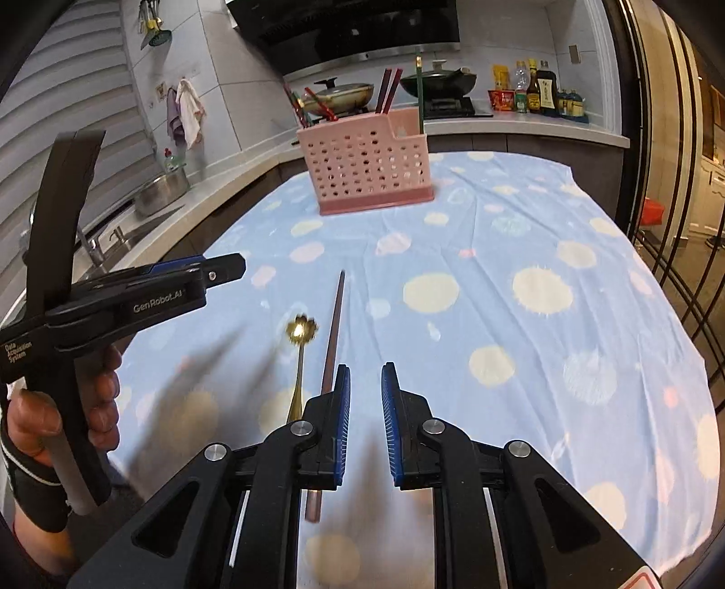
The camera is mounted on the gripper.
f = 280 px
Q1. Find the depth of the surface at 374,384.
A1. 19.3 centimeters

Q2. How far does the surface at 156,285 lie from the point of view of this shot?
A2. 9.9 centimeters

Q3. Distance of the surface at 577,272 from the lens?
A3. 22.5 centimeters

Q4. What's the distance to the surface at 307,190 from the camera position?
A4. 56.0 centimeters

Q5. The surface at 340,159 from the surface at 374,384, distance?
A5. 32.5 centimeters

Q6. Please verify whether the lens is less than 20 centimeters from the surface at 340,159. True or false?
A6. false

